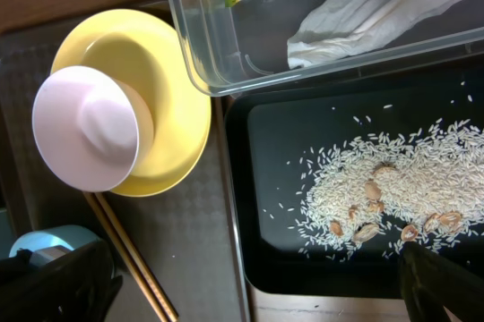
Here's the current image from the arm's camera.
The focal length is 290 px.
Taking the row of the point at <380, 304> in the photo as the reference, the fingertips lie above it.
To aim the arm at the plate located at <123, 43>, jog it 13.4 centimeters left and 5.7 centimeters up.
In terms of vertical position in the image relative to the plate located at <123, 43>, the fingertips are further down.
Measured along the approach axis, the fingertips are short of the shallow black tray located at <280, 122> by 19.8 centimeters.
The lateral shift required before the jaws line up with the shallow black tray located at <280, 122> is 2.7 centimeters right.
